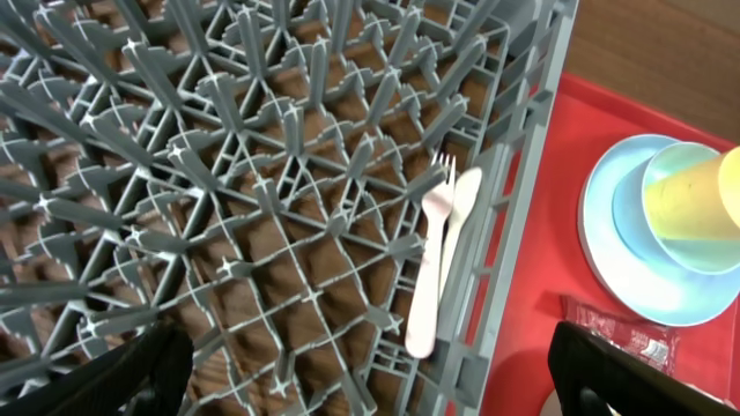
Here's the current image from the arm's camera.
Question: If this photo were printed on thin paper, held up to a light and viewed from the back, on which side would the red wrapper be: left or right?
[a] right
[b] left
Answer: b

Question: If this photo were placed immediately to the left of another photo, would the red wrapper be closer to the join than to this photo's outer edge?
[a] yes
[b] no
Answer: a

